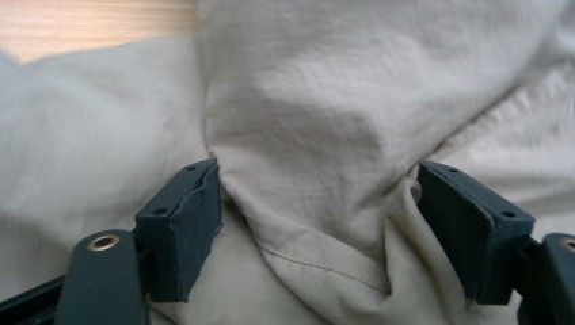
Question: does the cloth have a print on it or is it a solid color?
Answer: solid color, no print

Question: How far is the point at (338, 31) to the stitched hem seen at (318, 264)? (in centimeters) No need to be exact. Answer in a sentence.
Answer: They're about 8 centimeters apart.

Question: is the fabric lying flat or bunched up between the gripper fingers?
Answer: bunched up, with folds

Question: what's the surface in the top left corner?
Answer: light wood surface

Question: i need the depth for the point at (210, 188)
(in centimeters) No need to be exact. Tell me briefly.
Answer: Somewhere near 9 centimeters.

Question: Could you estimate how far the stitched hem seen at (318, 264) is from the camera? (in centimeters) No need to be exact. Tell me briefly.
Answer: About 9 centimeters from the camera.

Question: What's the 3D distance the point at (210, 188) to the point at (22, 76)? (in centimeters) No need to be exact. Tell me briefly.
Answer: Looks like 8 centimeters.

